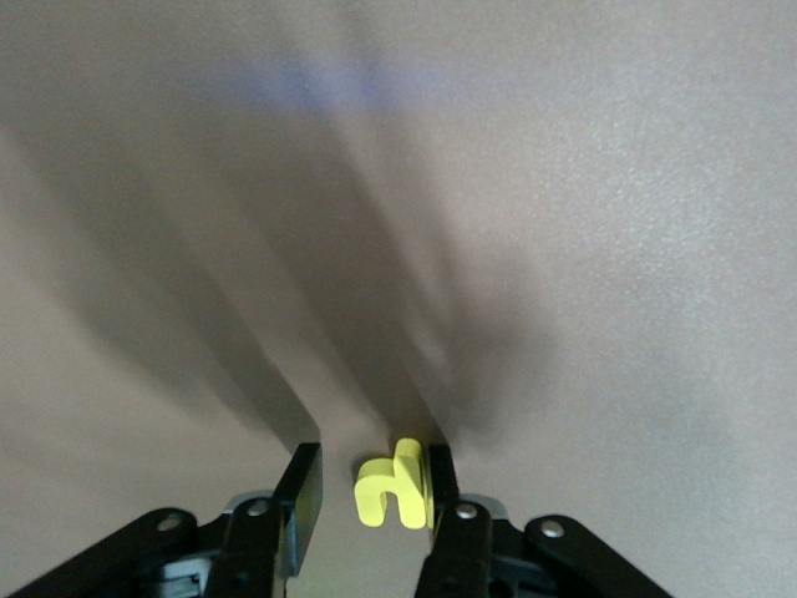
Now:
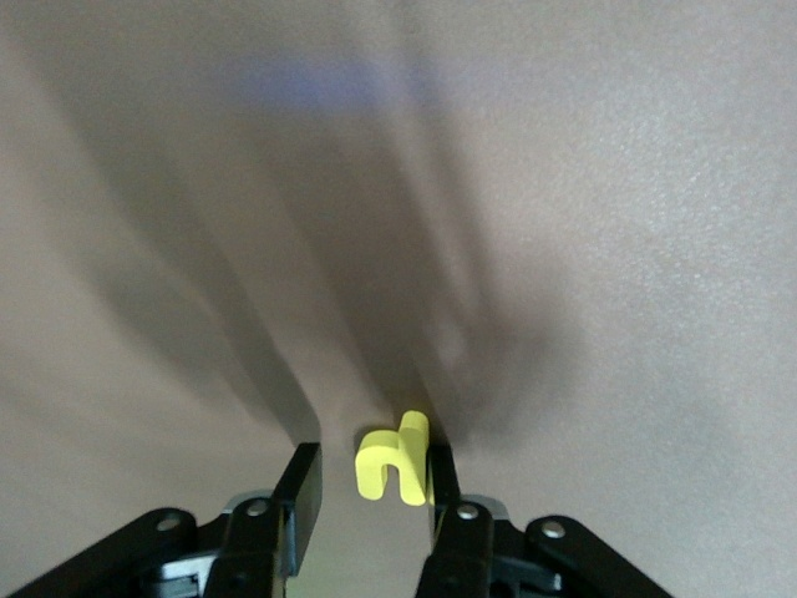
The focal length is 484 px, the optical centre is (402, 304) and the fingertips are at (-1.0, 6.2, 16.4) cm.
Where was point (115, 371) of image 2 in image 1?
[101, 400]
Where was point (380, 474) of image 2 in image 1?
[379, 501]
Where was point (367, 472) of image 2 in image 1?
[367, 501]
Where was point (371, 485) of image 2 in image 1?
[371, 513]
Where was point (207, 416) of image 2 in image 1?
[201, 434]
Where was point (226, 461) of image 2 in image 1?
[224, 476]
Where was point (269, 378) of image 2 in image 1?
[261, 392]
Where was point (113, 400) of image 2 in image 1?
[102, 429]
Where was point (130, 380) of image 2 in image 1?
[117, 407]
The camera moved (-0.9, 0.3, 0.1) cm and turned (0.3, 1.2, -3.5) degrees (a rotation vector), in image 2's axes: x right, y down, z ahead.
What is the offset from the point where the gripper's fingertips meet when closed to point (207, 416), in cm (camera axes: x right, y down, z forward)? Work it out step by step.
In image 1: (201, 434)
Lens distortion: small
Corrected for the turn = (201, 434) rotated by (-0.3, -1.2, 3.5) degrees = (181, 425)
Parallax in x = 181 - 207 = -26 px
Pixels from centre = 181 - 402 = -221 px
Depth = (focal length * move right - pixels from centre * move ahead) / parallax = (484 * (-0.9) - (-221) * 0.1) / (-26) = (-435.6 - (-22.1)) / (-26) = -413.5 / (-26) = 15.9 cm
Right of the camera = (x - centre x) * depth / focal length = (207 - 402) * 15.9 / 484 = -6.4 cm
Down from the camera = (y - centre y) * depth / focal length = (416 - 304) * 15.9 / 484 = 3.7 cm
From the fingertips = (right, down, depth) - fingertips = (-6.4, 3.7, 15.9) - (-1.0, 6.2, 16.4) = (-5.4, -2.5, -0.5) cm
Would closing now pinch that exact spot? no
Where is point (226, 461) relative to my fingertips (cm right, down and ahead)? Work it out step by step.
In image 1: (224, 476)
Lens distortion: small
Corrected for the turn = (224, 476) rotated by (-0.3, -1.2, 3.5) degrees = (202, 469)
Parallax in x = 202 - 226 = -24 px
Pixels from centre = 202 - 402 = -200 px
Depth = (focal length * move right - pixels from centre * move ahead) / parallax = (484 * (-0.9) - (-200) * 0.1) / (-24) = (-435.6 - (-20)) / (-24) = -415.6 / (-24) = 17.3 cm
Right of the camera = (x - centre x) * depth / focal length = (226 - 402) * 17.3 / 484 = -6.3 cm
Down from the camera = (y - centre y) * depth / focal length = (461 - 304) * 17.3 / 484 = 5.6 cm
From the fingertips = (right, down, depth) - fingertips = (-6.3, 5.6, 17.3) - (-1.0, 6.2, 16.4) = (-5.3, -0.6, 0.9) cm
Would closing now pinch that exact spot? no
